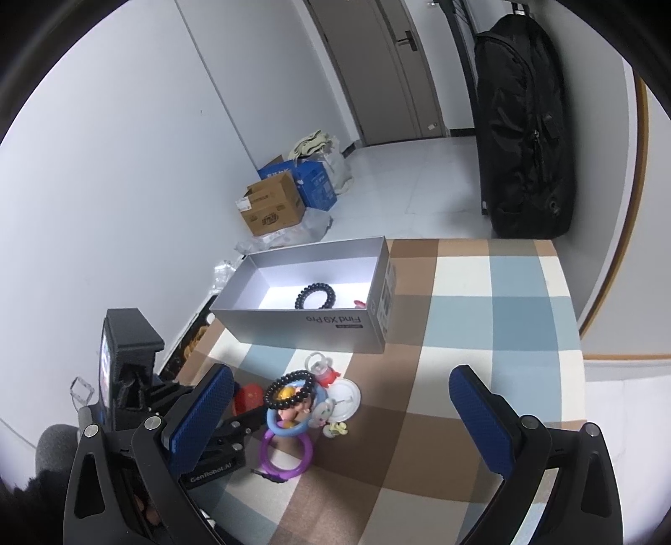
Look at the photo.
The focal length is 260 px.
Q1. So which is further, the spot at (375, 193) or the flower at (337, 428)?
A1. Comparing the spot at (375, 193) with the flower at (337, 428), the object at greater depth is the spot at (375, 193).

Q2. Tell me the distance from the camera to the spot at (281, 174). Report lengths in cm.
A2. Relative to the camera, the spot at (281, 174) sits at a depth of 112.3 centimeters.

Q3. Say the depth of the spot at (247, 116). Report lengths in cm.
A3. From the lens, the spot at (247, 116) is about 113.9 centimeters away.

Q4. I need to know: is the spot at (407, 385) nearer the camera than the spot at (303, 155) is?
A4. Yes

